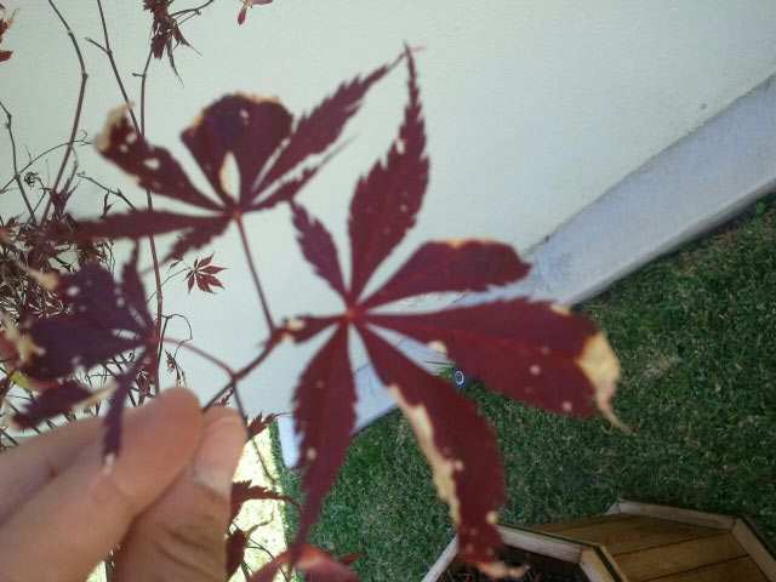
depth of the point at (x=450, y=317)
Answer:
186 mm
what is distance of the point at (x=66, y=348) to the camera
Answer:
200 mm
What's the range from the camera to the leaf stem @ (x=255, y=275)?
Answer:
187 mm
Report the point-to-point distance between the leaf stem @ (x=255, y=275) and the red maple leaf @ (x=464, y=335).
Answer:
41 mm
The point at (x=408, y=171) to the point at (x=450, y=317), how far?
Answer:
29 mm
How far back from the lens is the red maple leaf @ (x=464, y=335)?
Answer:
183 mm
Could you estimate how far the point at (x=408, y=171) is from the camera?
Answer:
187 mm
